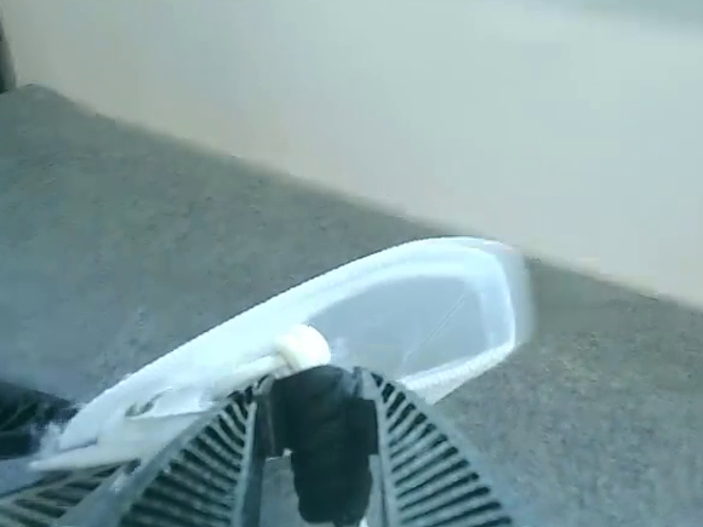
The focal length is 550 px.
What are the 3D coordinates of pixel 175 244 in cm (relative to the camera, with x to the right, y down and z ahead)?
(-16.1, -1.8, 50.5)

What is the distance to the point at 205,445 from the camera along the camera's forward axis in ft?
0.331

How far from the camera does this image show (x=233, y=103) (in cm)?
66.5

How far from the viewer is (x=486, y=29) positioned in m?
0.506

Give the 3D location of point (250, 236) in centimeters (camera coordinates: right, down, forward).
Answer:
(-9.7, -2.6, 52.9)

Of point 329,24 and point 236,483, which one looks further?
point 329,24

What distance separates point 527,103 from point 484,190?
98 millimetres

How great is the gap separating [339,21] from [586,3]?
9.19 inches

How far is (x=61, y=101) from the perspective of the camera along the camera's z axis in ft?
2.534

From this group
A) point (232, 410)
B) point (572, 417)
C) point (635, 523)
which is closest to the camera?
point (232, 410)

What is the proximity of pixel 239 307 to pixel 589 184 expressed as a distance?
35.4 centimetres

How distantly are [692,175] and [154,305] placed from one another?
18.84 inches

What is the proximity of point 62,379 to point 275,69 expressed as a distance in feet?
1.326

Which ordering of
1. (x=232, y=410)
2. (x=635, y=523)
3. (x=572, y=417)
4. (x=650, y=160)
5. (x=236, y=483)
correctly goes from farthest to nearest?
(x=650, y=160) > (x=572, y=417) > (x=635, y=523) > (x=232, y=410) > (x=236, y=483)

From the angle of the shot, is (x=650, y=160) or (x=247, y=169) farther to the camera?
(x=247, y=169)

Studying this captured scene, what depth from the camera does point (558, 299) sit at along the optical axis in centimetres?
48.9

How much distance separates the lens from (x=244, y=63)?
24.98 inches

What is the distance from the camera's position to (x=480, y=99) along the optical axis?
1.770 feet

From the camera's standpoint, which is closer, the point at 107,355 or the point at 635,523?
the point at 635,523

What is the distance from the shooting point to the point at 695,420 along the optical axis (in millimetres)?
379

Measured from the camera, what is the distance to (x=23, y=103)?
2.466ft

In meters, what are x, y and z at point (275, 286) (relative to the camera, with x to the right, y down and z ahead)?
(-0.064, 0.020, 0.466)

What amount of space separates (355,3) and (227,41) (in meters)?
0.168
